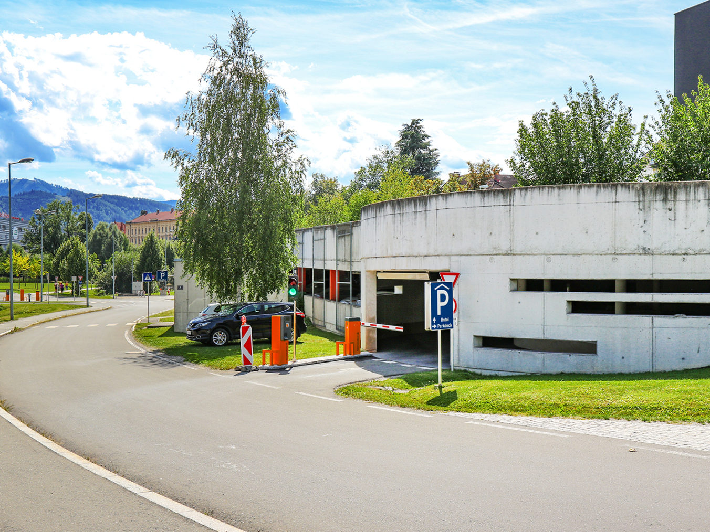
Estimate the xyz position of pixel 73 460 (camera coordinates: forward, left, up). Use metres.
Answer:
(7.66, 3.69, -2.56)

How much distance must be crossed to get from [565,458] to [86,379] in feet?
41.6

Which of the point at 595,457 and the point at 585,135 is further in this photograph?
the point at 585,135

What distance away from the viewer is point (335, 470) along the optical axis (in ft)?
22.5

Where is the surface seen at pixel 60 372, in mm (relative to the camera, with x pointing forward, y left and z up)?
(16687, 8425, -3039)

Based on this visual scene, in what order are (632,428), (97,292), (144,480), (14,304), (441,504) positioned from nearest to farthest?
(441,504), (144,480), (632,428), (14,304), (97,292)

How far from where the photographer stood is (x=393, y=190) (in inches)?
2039

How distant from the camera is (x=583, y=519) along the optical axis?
5.21 meters

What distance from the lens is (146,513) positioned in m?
5.66

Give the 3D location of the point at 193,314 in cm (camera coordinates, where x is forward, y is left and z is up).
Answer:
(2832, 785, -236)

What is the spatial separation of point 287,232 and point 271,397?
14.9m

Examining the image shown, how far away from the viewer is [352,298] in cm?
2522

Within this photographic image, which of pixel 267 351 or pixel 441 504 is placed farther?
pixel 267 351

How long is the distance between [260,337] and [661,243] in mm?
14357

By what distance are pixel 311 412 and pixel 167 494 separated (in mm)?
4604

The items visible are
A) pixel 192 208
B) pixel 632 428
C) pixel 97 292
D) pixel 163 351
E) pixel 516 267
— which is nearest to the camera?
pixel 632 428

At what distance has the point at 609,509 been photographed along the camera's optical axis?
542cm

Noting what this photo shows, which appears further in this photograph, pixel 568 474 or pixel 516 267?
pixel 516 267

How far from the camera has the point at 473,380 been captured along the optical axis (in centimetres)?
1388

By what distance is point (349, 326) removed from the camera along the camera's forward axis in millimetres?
18675

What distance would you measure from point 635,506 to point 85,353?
2018 cm

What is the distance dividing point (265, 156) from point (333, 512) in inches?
873

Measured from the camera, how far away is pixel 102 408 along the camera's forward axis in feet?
37.1
